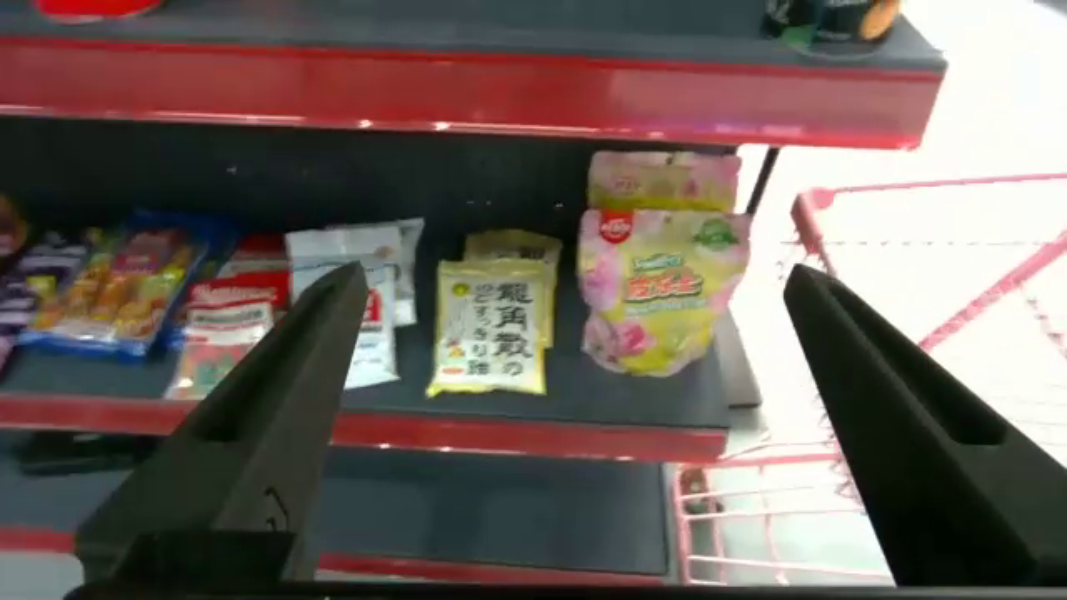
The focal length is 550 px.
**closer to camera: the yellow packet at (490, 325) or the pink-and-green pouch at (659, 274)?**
the pink-and-green pouch

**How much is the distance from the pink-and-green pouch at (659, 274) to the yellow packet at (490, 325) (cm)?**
around 20.9 centimeters

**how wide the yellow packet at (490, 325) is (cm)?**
around 12.1 centimeters

